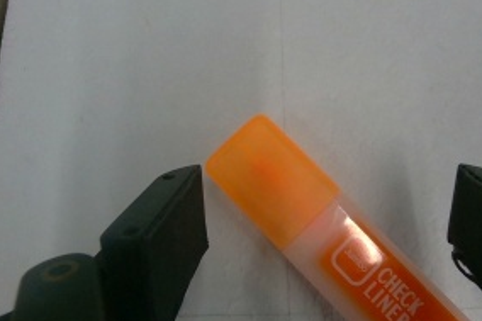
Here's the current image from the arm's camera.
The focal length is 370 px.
Please report the distance between the lens and the highlighter. Report lengths in mm. No need to be exact. Tell me briefly. -> The highlighter lies at roughly 110 millimetres from the camera.
Find the true width of the orange cap. Report lengths in mm. No need to be exact. Tell me briefly. -> For the orange cap, the width is 35 millimetres.
Find the depth of the orange cap. Report lengths in mm. No need to be exact. Answer in a sentence. -> In camera coordinates, the orange cap has a depth of 111 millimetres.
Q: distance between the highlighter at (285,194) and the orange cap at (262,168) in mm? No need to be exact. Answer in a sentence. -> The direct distance between the highlighter at (285,194) and the orange cap at (262,168) works out to 11 millimetres.
